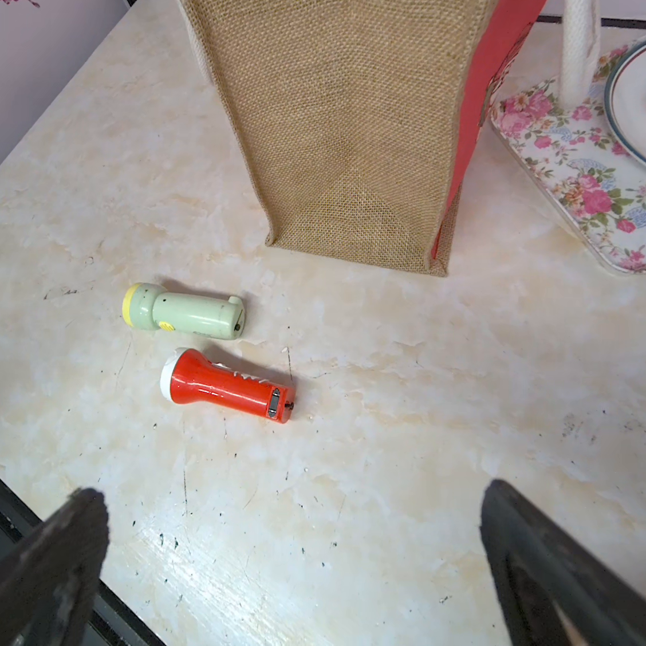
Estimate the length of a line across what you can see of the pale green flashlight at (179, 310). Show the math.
Real size: about 12.5 cm
Endpoints: (123, 303), (244, 320)
Apparent size = sqrt((244 - 123)^2 + (320 - 303)^2) = 122 px
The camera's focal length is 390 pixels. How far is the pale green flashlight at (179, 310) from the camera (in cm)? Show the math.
Distance = focal length * real size / apparent size = 390 * 12.5 / 122 = 40.0 cm
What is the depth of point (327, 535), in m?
0.305
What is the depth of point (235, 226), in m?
0.454
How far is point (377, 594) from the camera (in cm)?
28.2
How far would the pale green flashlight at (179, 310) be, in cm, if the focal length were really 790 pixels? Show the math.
Distance = focal length * real size / apparent size = 790 * 12.5 / 122 = 80.9 cm
